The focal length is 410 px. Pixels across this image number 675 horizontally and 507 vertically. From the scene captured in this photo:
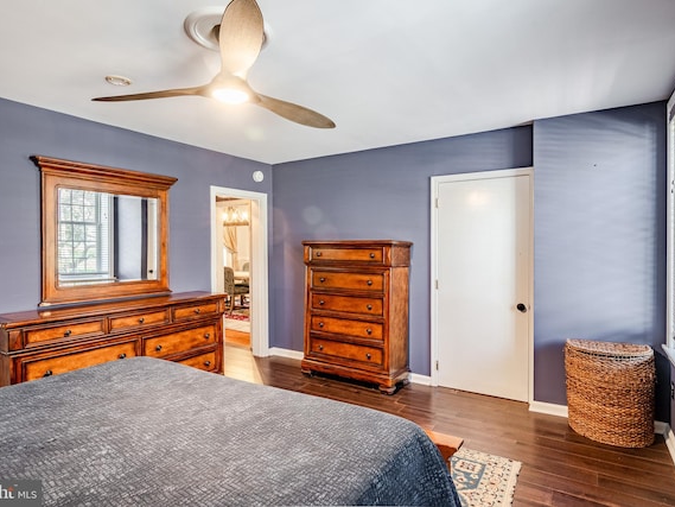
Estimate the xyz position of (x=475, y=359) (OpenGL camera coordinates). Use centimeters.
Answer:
(131, -100, -385)

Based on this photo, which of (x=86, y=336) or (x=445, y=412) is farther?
(x=445, y=412)

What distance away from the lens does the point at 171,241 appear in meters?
4.03

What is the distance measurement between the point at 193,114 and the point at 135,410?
2.44 meters

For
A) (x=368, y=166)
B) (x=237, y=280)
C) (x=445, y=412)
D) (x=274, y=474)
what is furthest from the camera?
(x=237, y=280)

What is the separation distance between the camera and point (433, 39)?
204 cm

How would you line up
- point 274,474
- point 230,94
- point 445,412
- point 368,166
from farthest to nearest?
1. point 368,166
2. point 445,412
3. point 230,94
4. point 274,474

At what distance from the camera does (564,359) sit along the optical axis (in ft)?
10.6

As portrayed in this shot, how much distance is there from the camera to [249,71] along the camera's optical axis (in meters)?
2.40

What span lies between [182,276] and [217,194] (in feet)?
3.29

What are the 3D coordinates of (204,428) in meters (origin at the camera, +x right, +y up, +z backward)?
(-0.44, -0.58, -1.36)

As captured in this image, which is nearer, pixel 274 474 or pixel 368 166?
pixel 274 474

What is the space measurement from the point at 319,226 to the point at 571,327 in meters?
2.79

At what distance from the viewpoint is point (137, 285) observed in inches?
146

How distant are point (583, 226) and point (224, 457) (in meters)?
3.11

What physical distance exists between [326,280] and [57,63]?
9.07 ft

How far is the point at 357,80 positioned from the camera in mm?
2537

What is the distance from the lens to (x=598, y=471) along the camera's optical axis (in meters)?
2.47

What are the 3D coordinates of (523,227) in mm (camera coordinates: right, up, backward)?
(1650, 231, -3592)

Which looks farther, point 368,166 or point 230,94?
point 368,166

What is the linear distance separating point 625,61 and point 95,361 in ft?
12.8

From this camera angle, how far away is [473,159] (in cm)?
381

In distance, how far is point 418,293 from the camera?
417 cm
